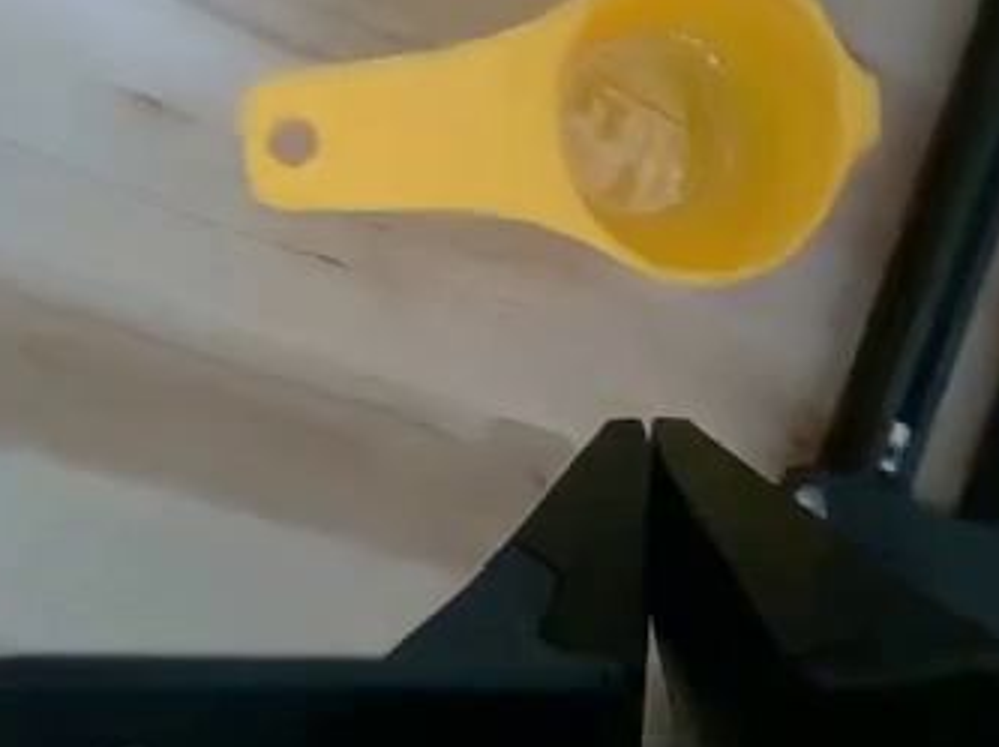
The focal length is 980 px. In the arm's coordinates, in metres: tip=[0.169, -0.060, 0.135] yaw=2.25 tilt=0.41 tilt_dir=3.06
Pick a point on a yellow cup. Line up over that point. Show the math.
Yellow cup: pixel (634, 130)
Going straight down, the gripper lands at: (433, 322)
Error right in the image ~ 0.054 m
Error up in the image ~ 0.051 m
Image right, in the arm's axes = (cos(yaw), sin(yaw)) = (cos(2.25), sin(2.25)) = (-0.628, 0.778)
Image up, in the arm's axes = (-sin(yaw), cos(yaw)) = (-0.778, -0.628)
Move = error right * image right + error up * image up = 0.054 * (-0.628, 0.778) + 0.051 * (-0.778, -0.628) = (-0.074, 0.010) m
Goal = tip + move = (0.169, -0.060) + (-0.074, 0.010) = (0.095, -0.050) m
Distance to move = sqrt((-0.074)**2 + 0.010**2) = 0.075 m
Lined up already (within 0.02 m)? 0.075 >= 0.02, so no
